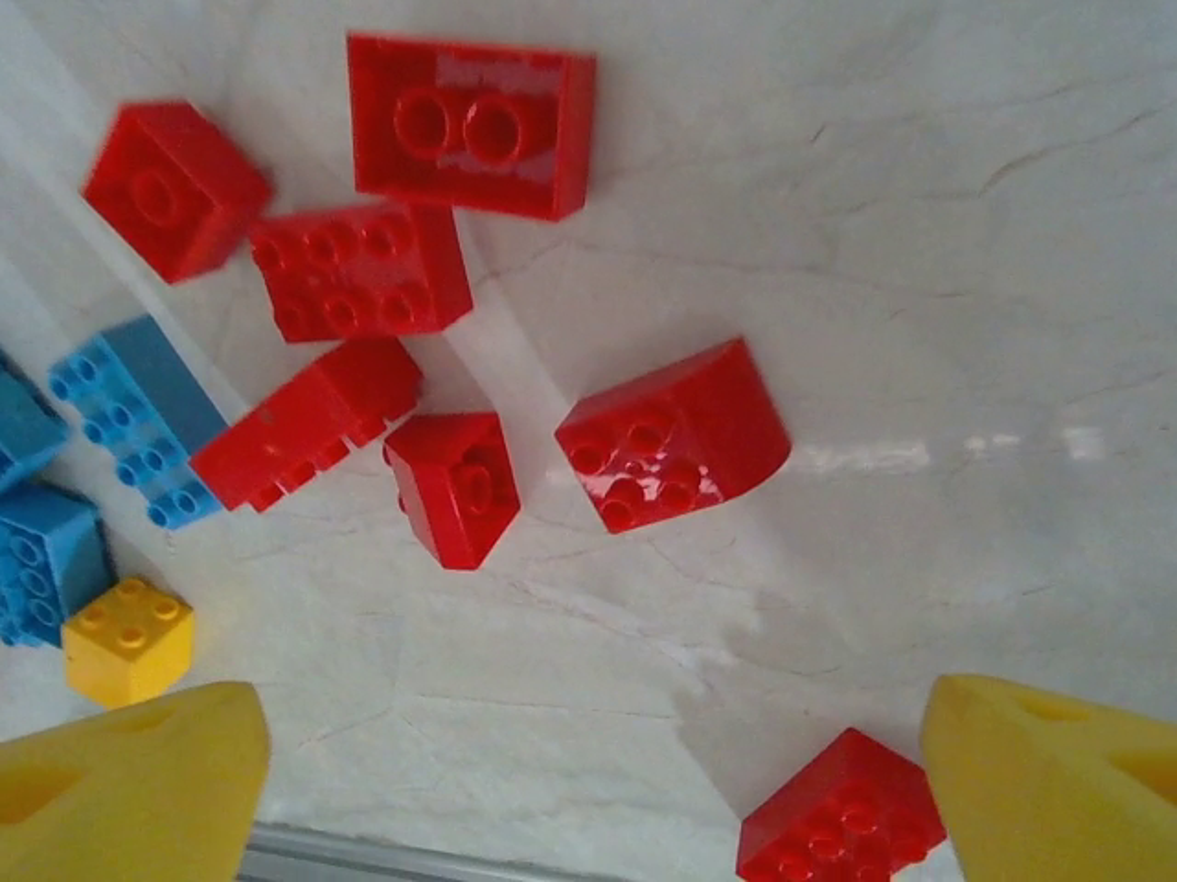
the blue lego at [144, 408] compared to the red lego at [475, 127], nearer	The red lego
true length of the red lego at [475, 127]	5 centimeters
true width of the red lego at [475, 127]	3 centimeters
